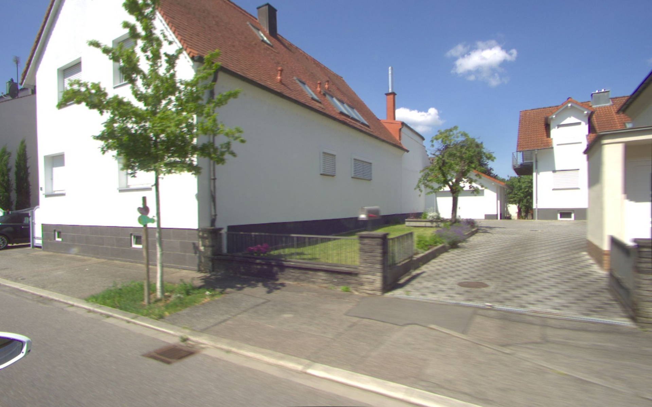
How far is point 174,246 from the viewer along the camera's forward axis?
8223 mm

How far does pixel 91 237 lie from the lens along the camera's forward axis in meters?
10.4

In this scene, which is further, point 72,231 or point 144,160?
point 72,231

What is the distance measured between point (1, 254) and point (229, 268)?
1002 cm

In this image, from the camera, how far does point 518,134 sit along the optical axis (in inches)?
945

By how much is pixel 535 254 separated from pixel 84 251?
13.5 m

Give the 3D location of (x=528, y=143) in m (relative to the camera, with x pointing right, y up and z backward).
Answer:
(13.72, 4.29, -22.58)

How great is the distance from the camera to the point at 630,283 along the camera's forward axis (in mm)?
4202

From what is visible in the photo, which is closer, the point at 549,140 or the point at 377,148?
the point at 377,148

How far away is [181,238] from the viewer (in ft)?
26.6

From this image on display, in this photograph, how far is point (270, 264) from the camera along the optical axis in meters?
6.71

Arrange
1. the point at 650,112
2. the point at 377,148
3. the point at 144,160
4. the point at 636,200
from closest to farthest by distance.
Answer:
the point at 144,160, the point at 636,200, the point at 650,112, the point at 377,148

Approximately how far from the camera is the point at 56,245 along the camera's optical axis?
461 inches

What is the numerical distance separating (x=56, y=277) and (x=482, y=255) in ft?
34.4

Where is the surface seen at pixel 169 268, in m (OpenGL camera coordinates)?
(-3.86, -1.40, -8.18)

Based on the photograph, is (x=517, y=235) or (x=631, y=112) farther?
(x=517, y=235)

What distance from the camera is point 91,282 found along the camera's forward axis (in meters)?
7.02

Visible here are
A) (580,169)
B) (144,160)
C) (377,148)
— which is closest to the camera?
(144,160)

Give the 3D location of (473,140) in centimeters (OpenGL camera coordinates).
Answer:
(682, 310, -1546)

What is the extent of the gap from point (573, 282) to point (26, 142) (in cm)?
2675

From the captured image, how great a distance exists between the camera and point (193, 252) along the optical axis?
25.9 ft

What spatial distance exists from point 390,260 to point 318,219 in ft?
21.7

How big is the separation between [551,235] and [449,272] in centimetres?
880
